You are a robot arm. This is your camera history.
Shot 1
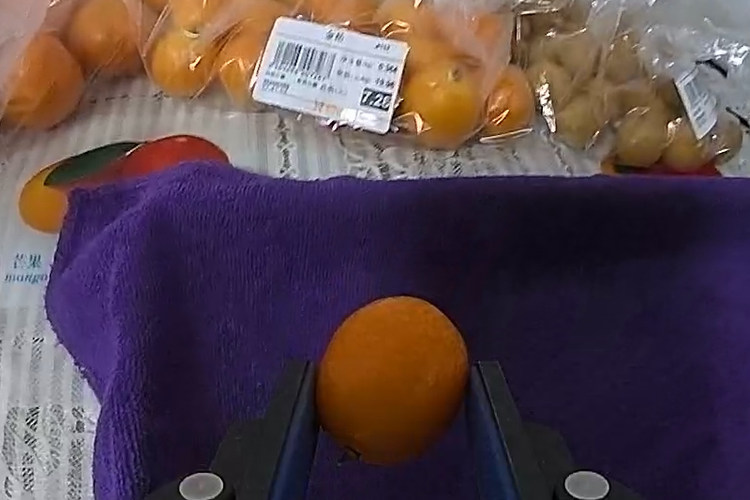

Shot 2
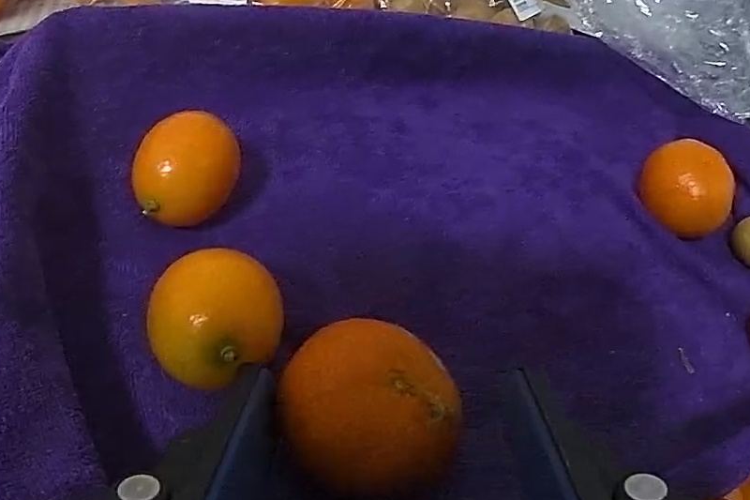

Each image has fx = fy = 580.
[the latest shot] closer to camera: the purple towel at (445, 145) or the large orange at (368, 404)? large orange
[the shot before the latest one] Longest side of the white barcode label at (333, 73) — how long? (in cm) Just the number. 5.8
